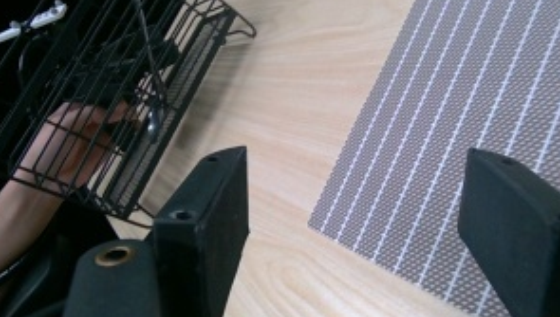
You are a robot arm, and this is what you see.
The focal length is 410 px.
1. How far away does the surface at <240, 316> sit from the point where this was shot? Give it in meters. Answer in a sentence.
Measured from the camera, the surface at <240, 316> is 0.232 metres away.
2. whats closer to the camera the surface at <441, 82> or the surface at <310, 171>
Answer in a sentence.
Depth-wise, of the surface at <441, 82> and the surface at <310, 171>, the nearer is the surface at <441, 82>.
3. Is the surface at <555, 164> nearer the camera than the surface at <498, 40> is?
Yep.
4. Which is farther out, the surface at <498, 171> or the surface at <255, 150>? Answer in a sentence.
Comparing the surface at <255, 150> and the surface at <498, 171>, the more distant object is the surface at <255, 150>.
